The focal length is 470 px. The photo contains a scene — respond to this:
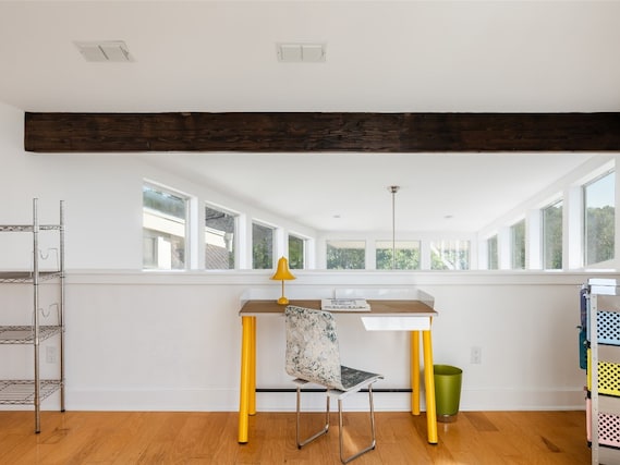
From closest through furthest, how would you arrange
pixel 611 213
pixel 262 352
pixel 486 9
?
pixel 486 9 < pixel 262 352 < pixel 611 213

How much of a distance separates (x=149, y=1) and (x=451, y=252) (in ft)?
29.1

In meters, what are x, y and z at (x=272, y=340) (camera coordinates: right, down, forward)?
(-0.25, 0.73, 3.13)

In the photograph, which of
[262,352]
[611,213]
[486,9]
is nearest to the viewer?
[486,9]

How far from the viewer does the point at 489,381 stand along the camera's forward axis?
3.15 meters

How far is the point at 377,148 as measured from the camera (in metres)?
3.23

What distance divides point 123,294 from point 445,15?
2.62 metres

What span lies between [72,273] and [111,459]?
127 cm

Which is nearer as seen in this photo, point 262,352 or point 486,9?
point 486,9

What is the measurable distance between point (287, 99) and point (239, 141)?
44 centimetres

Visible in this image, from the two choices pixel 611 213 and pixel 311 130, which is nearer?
pixel 311 130

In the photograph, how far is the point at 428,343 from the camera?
2.61 m

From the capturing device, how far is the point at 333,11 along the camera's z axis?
7.95 feet

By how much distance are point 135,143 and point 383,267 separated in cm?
756

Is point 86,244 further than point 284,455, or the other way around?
point 86,244

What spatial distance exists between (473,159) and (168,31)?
330 cm

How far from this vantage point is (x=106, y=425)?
2884 mm

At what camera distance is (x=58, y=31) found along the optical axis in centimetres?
255

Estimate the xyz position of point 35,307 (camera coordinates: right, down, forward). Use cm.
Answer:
(-158, 43, 269)

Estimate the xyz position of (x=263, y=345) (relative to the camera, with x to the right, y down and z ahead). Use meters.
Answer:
(-0.31, 0.76, 3.13)

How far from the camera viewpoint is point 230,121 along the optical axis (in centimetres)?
328

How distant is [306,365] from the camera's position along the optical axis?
240 centimetres

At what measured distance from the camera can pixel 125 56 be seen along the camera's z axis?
107 inches
